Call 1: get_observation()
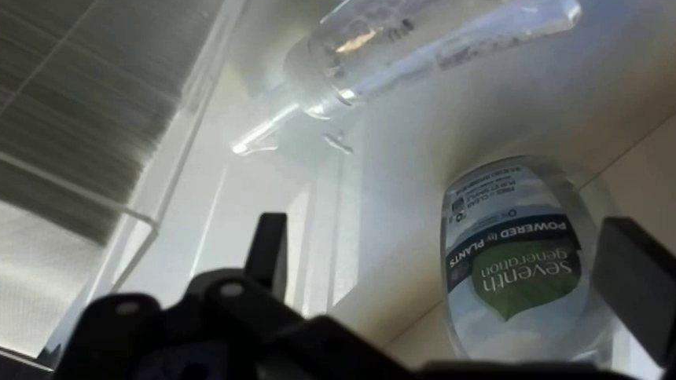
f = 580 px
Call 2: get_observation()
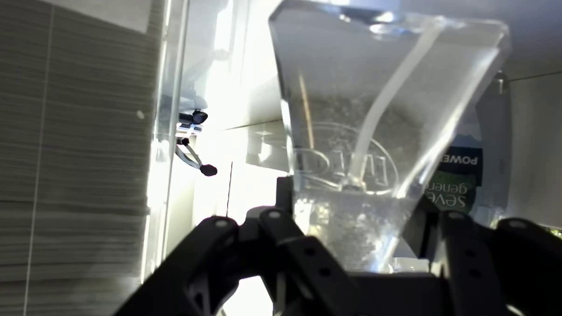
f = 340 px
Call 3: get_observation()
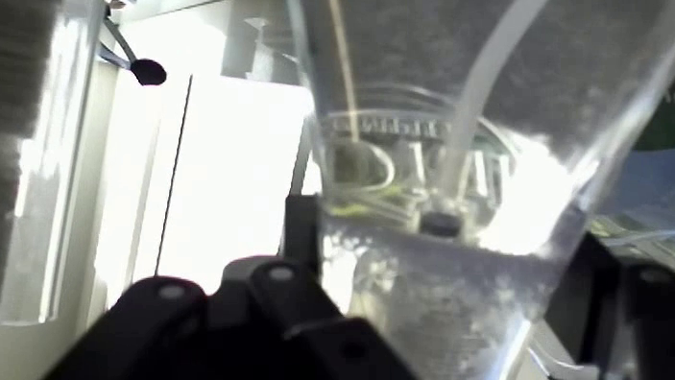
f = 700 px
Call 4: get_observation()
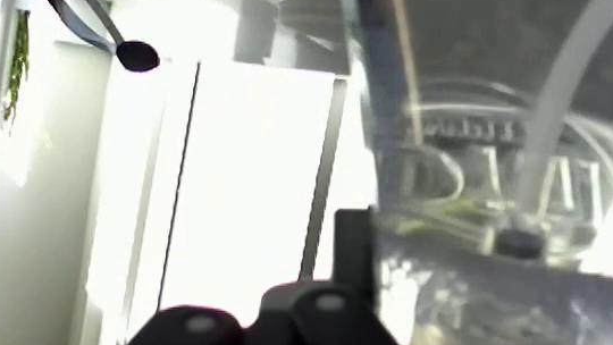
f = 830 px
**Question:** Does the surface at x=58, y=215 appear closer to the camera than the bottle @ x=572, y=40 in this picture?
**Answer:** no

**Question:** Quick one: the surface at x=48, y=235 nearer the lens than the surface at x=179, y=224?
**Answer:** no

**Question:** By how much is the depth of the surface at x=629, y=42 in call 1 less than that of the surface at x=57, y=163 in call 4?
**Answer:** 162.7 cm

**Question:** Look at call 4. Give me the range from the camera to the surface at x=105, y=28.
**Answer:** 75.3 cm

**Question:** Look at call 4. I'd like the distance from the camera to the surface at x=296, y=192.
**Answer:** 101.6 cm

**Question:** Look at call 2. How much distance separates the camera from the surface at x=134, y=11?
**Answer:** 9.5 cm

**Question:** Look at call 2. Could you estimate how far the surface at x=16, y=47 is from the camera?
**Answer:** 13.5 cm

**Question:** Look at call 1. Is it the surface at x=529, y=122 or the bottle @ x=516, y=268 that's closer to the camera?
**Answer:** the bottle @ x=516, y=268

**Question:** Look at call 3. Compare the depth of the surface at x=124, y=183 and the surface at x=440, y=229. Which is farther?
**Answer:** the surface at x=124, y=183

